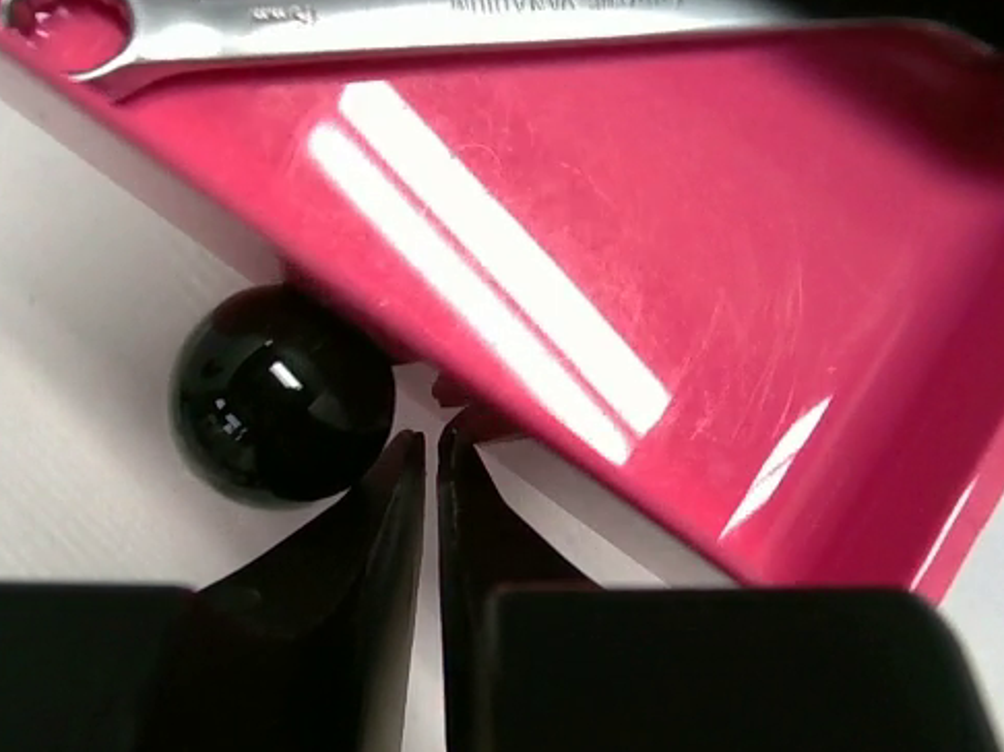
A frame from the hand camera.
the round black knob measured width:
3 cm
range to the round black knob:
11 cm
